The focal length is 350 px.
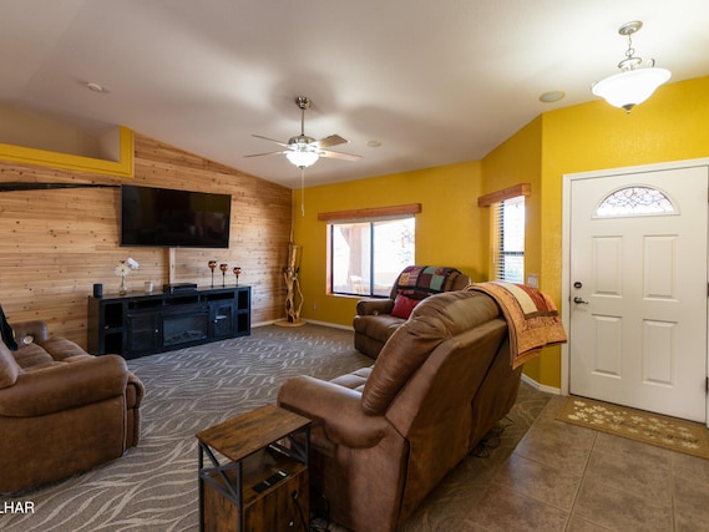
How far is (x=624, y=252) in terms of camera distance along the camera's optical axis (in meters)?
3.02

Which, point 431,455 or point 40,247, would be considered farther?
point 40,247

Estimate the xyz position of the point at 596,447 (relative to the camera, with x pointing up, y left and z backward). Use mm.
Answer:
(-1226, -1626, -2405)

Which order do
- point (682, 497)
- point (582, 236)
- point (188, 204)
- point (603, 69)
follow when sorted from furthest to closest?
point (188, 204), point (582, 236), point (603, 69), point (682, 497)

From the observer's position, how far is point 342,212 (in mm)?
5914

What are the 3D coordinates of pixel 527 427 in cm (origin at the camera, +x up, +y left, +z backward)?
(-122, -130, -267)

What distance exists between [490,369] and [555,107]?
8.48 feet

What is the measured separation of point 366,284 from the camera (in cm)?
592

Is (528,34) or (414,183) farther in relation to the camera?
(414,183)

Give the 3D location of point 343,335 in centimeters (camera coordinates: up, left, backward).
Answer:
(-109, 18, -547)

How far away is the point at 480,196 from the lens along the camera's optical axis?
459cm

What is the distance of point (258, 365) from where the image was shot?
3983 millimetres

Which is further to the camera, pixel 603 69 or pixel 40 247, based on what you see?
pixel 40 247

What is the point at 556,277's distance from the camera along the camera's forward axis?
3298mm

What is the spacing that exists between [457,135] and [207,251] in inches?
156

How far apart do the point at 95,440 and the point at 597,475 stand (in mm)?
2961

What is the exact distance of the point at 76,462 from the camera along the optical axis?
1935 mm

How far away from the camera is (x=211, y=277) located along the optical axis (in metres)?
5.50

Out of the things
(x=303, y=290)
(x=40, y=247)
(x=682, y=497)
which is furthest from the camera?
(x=303, y=290)

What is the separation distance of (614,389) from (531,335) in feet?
6.29

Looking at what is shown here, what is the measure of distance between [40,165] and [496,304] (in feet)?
16.4

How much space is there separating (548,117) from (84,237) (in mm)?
5353

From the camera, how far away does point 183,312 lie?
15.2 ft
